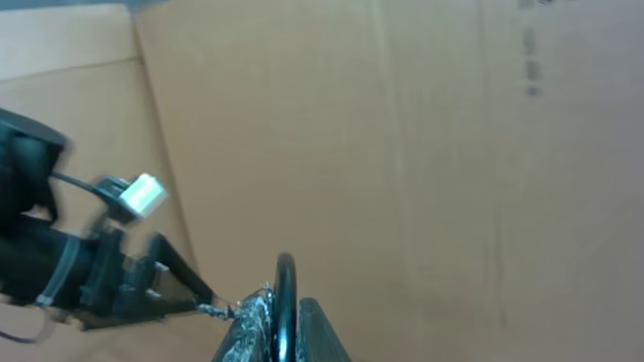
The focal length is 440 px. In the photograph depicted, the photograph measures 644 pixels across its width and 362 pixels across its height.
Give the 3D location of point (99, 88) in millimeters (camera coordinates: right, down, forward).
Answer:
(-625, -259, 1182)

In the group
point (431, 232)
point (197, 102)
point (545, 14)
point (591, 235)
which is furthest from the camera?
point (197, 102)

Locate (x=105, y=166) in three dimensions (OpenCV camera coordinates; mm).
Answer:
(-610, -42, 1196)

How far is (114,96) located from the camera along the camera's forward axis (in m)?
1.213

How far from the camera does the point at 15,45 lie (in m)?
1.035

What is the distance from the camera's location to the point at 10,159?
29.1 centimetres

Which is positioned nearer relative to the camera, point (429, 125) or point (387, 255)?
point (429, 125)

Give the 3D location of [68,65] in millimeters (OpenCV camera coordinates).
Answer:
(-683, -310, 1122)

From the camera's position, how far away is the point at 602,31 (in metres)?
0.461

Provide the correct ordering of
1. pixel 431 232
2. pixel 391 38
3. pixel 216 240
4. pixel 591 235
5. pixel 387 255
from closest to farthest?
pixel 591 235 < pixel 391 38 < pixel 431 232 < pixel 387 255 < pixel 216 240

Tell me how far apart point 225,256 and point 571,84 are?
82.8cm

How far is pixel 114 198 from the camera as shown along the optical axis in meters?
0.376

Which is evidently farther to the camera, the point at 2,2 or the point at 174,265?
the point at 2,2

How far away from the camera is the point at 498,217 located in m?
0.598

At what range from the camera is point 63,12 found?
3.665 feet

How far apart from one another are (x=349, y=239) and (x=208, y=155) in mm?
424

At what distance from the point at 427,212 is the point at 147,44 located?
2.839ft

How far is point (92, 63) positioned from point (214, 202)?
0.555 m

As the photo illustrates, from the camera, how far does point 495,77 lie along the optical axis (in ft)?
1.780

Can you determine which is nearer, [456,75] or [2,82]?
[456,75]

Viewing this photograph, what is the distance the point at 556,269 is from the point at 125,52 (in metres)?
1.189

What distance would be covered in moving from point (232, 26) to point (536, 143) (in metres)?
0.584

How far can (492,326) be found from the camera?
25.89 inches
